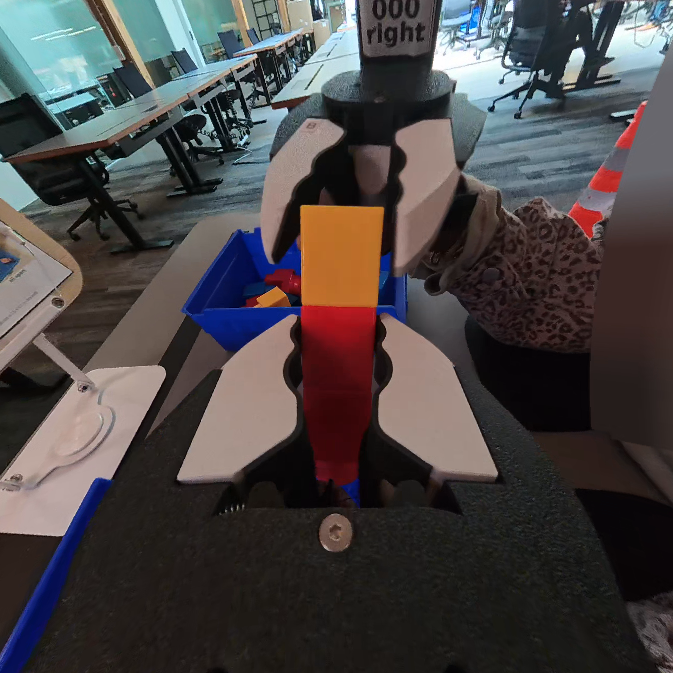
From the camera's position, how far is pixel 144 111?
216.3cm

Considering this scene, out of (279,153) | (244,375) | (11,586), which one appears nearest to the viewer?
(244,375)

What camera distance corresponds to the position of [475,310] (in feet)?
1.06

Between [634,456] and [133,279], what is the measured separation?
2.57 metres

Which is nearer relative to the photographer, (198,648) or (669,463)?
(198,648)

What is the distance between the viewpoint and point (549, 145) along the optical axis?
89.92 inches

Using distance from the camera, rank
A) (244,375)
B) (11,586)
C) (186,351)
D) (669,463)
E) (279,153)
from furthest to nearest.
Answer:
(186,351) → (11,586) → (669,463) → (279,153) → (244,375)

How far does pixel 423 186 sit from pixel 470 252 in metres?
0.16

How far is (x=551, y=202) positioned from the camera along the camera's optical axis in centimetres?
178.8

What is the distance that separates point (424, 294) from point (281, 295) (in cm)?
22.9

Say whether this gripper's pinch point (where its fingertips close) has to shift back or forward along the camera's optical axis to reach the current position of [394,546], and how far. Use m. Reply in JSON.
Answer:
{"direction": "back", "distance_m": 0.096}

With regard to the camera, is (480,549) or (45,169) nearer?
(480,549)

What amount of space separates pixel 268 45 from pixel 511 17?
12.209ft

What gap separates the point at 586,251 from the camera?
0.28 m

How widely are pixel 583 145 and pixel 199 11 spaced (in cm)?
660.8

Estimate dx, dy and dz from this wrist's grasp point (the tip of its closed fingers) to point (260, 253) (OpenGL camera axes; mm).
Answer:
(-143, 147, -386)

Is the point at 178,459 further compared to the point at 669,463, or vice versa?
the point at 669,463

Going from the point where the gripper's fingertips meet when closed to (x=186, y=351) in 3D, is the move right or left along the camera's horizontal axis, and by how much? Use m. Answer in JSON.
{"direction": "left", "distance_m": 0.251}

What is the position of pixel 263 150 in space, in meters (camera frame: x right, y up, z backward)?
(-0.922, 2.330, -3.545)

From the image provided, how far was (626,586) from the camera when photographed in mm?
205

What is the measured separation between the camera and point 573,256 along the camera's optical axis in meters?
0.29

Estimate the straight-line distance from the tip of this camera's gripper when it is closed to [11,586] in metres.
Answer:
0.45

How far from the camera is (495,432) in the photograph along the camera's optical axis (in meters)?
0.07

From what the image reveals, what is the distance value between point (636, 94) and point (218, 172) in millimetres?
4233

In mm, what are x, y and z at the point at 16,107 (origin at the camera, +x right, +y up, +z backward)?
(-2193, 1566, -1934)

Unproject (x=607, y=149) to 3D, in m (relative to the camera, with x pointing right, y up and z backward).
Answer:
(2.004, 1.386, -2.089)

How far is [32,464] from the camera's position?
37.5 cm
